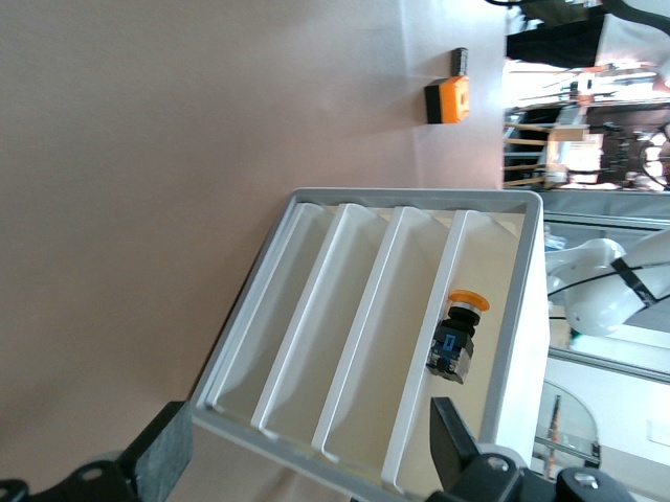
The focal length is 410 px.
[request] Give me the depth of the spot at pixel <232, 358>.
[reply] ~43.2 cm
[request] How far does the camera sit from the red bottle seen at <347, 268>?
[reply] I can't find the red bottle in this picture.
[request] Has the orange box got more than 100 cm of space between it and the camera? True or false?
[reply] false
[request] Point to an orange-yellow cap, then give the depth in cm.
[reply] <469, 300>, 37.2 cm
